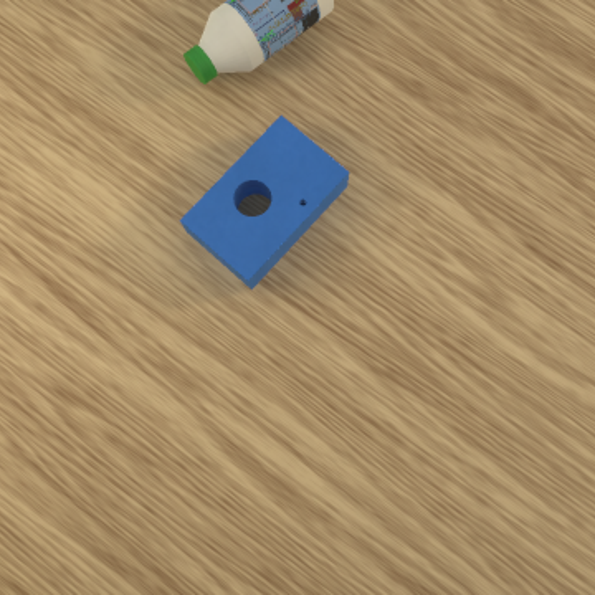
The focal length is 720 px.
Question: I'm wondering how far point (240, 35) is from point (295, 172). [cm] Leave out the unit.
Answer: 12.0

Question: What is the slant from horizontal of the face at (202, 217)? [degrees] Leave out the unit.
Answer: 0

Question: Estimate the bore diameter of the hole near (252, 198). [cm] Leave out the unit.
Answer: 3.1

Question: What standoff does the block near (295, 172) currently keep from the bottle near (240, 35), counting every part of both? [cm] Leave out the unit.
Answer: 5.3

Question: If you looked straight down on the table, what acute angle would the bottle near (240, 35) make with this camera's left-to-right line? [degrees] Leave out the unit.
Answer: 39

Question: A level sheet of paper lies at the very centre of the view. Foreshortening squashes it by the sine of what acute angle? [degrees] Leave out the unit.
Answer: 79

